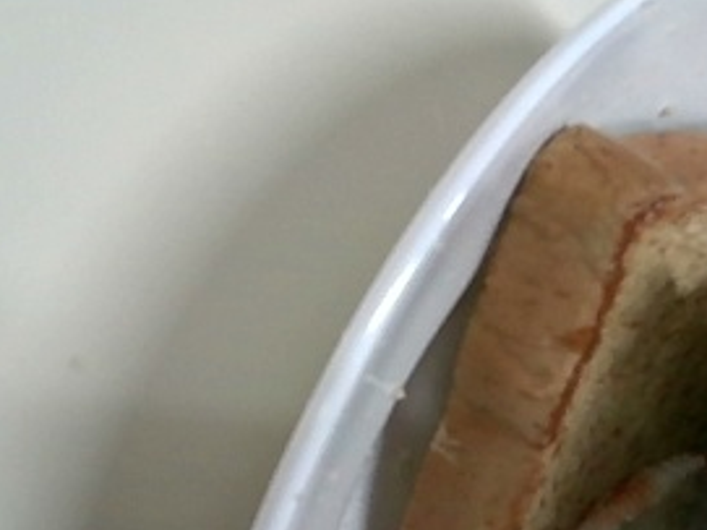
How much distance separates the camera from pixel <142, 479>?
About 14 cm.
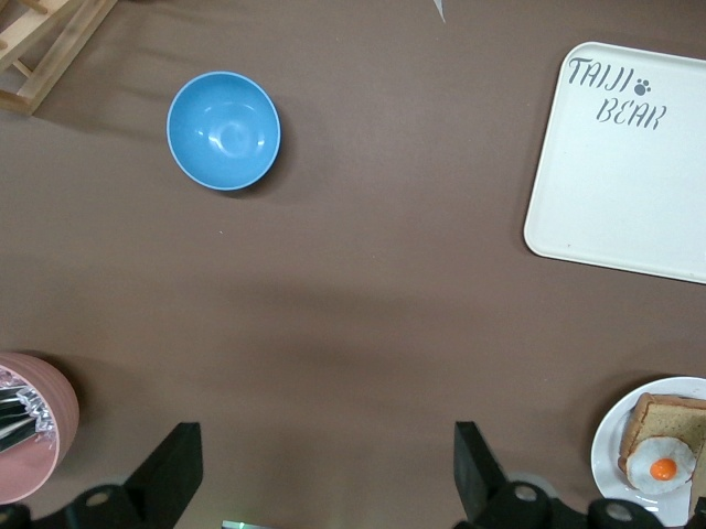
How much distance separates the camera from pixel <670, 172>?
About 54 cm.
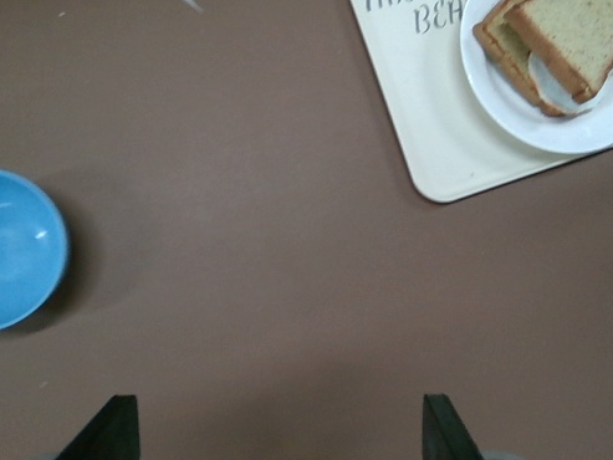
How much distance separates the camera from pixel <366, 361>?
About 47 cm.
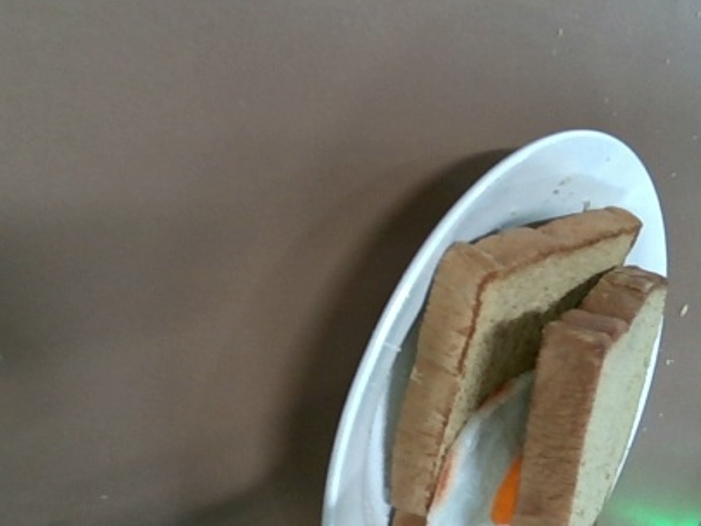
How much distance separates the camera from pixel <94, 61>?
About 15 cm.
